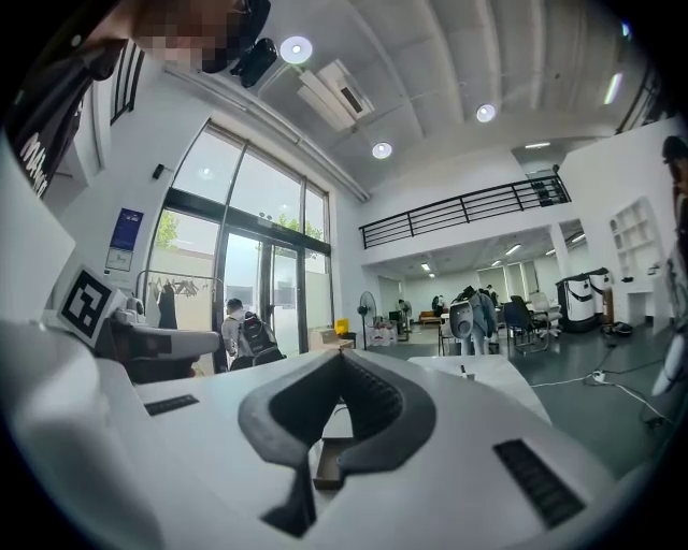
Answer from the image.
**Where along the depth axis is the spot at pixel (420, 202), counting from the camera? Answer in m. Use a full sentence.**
The spot at pixel (420, 202) is at a depth of 3.997 m.

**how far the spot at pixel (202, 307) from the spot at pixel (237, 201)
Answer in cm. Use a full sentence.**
A straight line from the spot at pixel (202, 307) to the spot at pixel (237, 201) would be 175.7 cm long.

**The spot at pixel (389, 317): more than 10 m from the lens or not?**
nope

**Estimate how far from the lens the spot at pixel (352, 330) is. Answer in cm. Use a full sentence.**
The spot at pixel (352, 330) lies at roughly 373.7 cm from the camera.

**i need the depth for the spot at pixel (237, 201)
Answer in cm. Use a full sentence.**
The spot at pixel (237, 201) is at a depth of 229.6 cm.

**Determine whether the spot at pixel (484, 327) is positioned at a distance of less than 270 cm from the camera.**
yep

